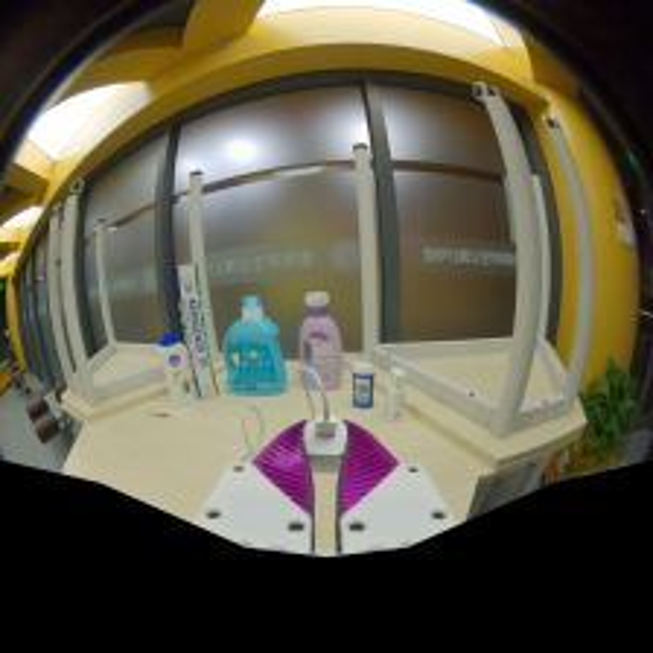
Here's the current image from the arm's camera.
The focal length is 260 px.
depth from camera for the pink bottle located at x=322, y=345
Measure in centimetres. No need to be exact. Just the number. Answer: 69
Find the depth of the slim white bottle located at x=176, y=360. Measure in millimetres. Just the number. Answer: 608
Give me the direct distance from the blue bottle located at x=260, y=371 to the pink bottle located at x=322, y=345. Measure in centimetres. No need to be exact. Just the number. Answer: 19
